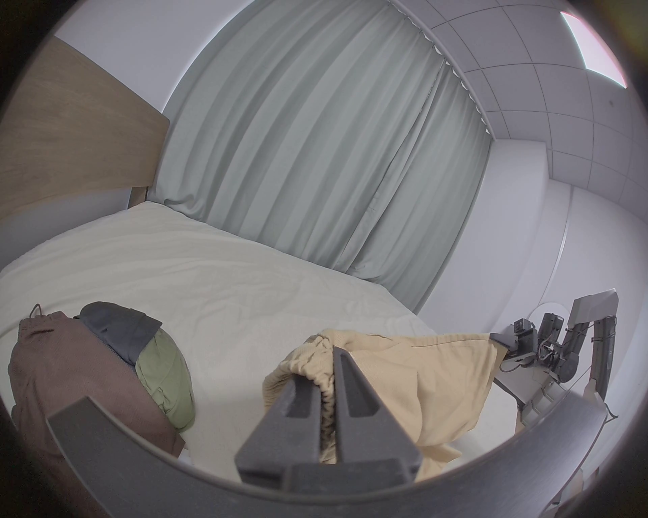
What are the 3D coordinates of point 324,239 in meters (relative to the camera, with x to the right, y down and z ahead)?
(0.002, -0.149, 1.300)

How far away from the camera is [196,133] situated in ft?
2.25

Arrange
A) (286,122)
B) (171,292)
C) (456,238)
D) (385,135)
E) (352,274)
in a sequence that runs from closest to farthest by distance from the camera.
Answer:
1. (171,292)
2. (286,122)
3. (385,135)
4. (352,274)
5. (456,238)

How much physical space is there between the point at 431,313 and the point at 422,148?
177.8cm

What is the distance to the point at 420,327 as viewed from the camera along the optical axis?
1.02 meters

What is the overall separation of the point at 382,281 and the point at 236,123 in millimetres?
1682

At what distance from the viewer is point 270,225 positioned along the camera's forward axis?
1113 millimetres

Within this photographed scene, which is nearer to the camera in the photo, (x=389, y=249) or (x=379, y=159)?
(x=379, y=159)

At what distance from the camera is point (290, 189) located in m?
1.06

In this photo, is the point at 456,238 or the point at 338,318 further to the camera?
the point at 456,238

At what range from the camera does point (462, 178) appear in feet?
4.92

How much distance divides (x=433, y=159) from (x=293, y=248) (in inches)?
57.58

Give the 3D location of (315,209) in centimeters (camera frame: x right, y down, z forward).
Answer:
(-6.0, -34.0, 116.9)

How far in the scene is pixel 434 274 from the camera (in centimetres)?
181.9

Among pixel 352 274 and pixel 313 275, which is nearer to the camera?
pixel 313 275

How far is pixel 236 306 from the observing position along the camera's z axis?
17.38 inches

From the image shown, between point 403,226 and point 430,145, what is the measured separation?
2.599 feet

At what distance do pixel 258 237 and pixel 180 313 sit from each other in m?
0.86

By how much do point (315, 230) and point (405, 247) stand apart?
0.90 meters

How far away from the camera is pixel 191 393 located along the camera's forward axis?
0.18 meters

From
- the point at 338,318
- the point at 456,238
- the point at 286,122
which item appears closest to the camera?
the point at 338,318

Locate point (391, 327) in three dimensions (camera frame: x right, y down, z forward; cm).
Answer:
(34.2, 34.4, 81.6)

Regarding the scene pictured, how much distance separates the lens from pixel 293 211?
3.640 feet
